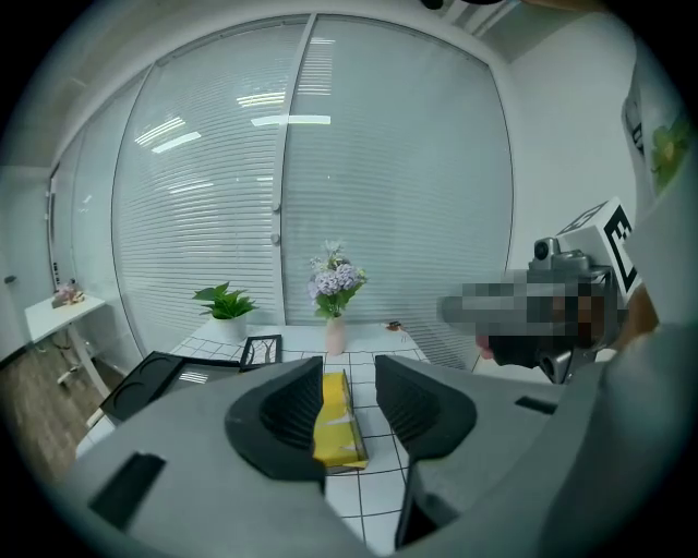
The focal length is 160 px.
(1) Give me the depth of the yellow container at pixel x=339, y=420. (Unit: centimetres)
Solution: 25.6
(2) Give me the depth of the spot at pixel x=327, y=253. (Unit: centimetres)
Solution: 31.7
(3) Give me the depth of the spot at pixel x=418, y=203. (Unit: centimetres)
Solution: 57.1
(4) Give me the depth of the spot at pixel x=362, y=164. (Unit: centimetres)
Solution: 51.6
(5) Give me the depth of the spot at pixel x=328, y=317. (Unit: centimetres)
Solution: 35.4
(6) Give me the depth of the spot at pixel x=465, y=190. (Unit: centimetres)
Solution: 57.3
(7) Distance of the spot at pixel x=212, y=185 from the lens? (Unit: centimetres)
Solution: 45.4
